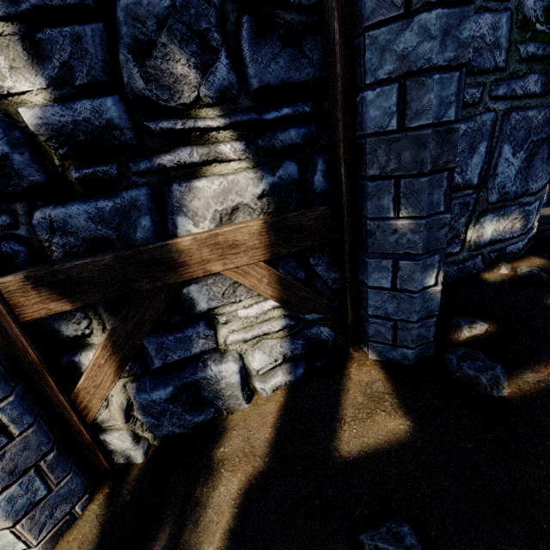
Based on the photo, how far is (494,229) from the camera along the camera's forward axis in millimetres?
2697

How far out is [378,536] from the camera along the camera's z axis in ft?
4.46

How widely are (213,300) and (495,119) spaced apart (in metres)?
2.67

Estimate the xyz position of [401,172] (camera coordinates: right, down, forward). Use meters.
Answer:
(0.74, -0.60, 1.60)

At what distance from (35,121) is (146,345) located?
142 cm

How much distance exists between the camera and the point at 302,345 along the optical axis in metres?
2.29

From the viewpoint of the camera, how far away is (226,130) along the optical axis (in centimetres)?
169

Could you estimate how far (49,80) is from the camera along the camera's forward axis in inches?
55.4

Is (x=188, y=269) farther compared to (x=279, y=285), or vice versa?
(x=279, y=285)

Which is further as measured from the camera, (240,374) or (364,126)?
(240,374)

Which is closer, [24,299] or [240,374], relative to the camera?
[24,299]

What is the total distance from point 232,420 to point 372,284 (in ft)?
5.01

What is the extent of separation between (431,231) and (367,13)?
1207 millimetres

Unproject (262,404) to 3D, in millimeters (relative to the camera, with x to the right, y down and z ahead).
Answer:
(-101, 1052, 2236)

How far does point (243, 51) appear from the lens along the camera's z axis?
156cm

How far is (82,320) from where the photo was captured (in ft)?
5.89

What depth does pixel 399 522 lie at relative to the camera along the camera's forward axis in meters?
1.41

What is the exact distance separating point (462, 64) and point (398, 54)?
33 centimetres

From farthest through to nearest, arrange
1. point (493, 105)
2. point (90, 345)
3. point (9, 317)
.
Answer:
point (493, 105)
point (90, 345)
point (9, 317)

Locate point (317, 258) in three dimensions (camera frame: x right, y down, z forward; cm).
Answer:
(32, -13, 209)

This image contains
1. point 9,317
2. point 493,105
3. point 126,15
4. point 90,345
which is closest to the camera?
point 126,15

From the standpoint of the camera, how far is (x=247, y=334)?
2.09 m

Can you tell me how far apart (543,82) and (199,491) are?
4065mm
